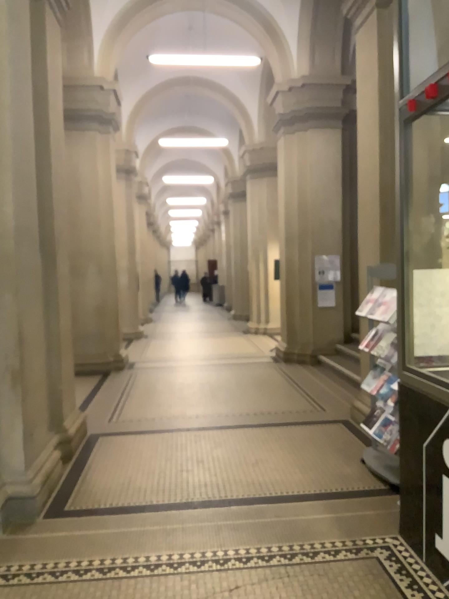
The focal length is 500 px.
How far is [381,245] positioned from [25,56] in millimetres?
3365

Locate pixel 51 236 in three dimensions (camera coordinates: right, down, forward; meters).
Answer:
(-1.45, -0.48, 4.26)

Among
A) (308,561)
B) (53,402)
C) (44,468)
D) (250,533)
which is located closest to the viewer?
(308,561)

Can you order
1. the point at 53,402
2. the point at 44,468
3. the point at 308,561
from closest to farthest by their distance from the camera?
the point at 308,561 < the point at 44,468 < the point at 53,402

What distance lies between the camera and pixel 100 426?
16.4ft

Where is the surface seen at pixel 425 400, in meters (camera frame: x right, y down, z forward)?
(1.07, 0.57, 2.67)

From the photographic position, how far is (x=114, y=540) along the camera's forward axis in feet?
9.77

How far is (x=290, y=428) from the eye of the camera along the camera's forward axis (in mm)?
4871

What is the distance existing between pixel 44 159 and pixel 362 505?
3558mm

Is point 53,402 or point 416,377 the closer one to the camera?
point 416,377

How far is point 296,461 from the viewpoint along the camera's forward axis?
4.08 m

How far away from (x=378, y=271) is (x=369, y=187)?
1032 mm

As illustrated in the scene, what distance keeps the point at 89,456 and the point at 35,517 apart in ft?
3.44

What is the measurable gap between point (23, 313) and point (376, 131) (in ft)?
11.3

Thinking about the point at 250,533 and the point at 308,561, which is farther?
the point at 250,533

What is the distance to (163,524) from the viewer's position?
3.15 meters

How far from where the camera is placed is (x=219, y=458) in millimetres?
4176

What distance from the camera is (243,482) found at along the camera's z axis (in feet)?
12.2

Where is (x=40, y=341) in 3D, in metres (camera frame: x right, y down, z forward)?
(-1.34, 0.35, 3.67)

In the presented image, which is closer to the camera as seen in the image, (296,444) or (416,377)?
(416,377)

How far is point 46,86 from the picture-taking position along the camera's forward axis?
4359 millimetres

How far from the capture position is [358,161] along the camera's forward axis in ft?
16.2

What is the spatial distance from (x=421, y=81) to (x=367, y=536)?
3153 millimetres
